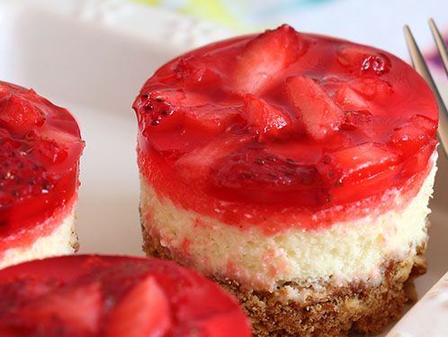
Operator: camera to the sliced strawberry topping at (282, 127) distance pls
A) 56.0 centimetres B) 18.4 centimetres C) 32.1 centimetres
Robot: C) 32.1 centimetres
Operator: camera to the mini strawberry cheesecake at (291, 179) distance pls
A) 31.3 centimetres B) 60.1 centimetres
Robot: A) 31.3 centimetres
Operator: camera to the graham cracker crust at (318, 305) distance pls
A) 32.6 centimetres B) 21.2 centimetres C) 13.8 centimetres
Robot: A) 32.6 centimetres
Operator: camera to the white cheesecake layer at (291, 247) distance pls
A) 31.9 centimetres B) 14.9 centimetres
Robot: A) 31.9 centimetres
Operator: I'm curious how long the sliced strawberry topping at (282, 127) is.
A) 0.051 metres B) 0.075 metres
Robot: A) 0.051 metres
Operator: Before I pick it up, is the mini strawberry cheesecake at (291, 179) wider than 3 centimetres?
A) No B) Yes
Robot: B) Yes
